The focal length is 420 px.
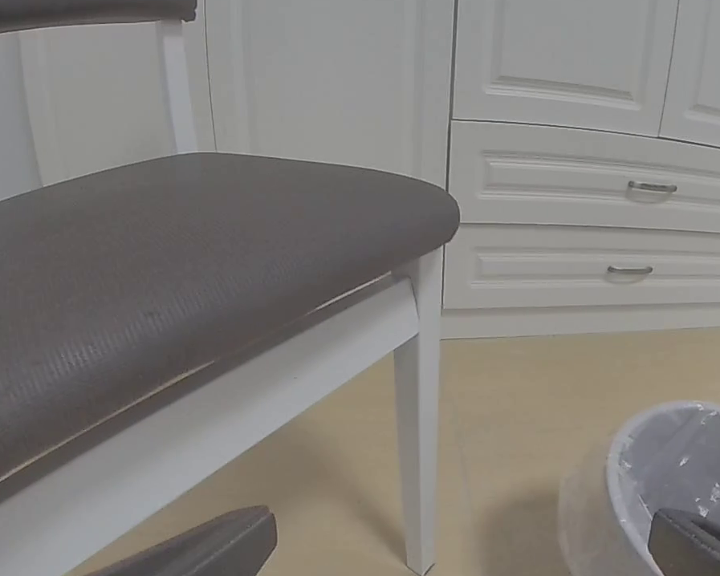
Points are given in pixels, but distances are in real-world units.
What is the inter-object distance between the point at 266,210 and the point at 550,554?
503 mm

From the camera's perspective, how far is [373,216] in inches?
8.01

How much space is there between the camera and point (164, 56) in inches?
17.19

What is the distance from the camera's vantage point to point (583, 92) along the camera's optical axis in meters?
0.611

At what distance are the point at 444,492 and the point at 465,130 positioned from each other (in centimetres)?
56.9

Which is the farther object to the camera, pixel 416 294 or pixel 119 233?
pixel 416 294

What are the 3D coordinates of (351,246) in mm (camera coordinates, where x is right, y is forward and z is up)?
(-4, 181, 18)

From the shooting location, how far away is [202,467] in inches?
6.78

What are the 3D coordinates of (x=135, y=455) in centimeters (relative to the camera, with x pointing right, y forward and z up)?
(-8.6, 14.4, -6.0)

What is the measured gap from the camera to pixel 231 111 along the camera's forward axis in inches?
26.83

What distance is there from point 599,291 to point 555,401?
0.280m

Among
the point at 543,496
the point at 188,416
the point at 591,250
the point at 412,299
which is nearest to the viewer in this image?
the point at 188,416

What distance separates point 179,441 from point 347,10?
2.162ft

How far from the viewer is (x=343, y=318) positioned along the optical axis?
0.726 ft

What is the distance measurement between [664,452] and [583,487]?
0.350ft

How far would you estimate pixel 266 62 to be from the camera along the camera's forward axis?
0.640 meters

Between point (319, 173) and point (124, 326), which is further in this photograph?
point (319, 173)

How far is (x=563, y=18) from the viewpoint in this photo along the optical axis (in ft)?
1.839

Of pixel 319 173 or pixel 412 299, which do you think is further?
pixel 319 173

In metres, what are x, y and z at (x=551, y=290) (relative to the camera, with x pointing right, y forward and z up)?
(0.389, 0.791, -0.001)

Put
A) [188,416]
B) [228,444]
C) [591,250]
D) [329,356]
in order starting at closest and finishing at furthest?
[188,416] < [228,444] < [329,356] < [591,250]

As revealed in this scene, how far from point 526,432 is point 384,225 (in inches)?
21.78

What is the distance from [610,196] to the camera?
675 millimetres
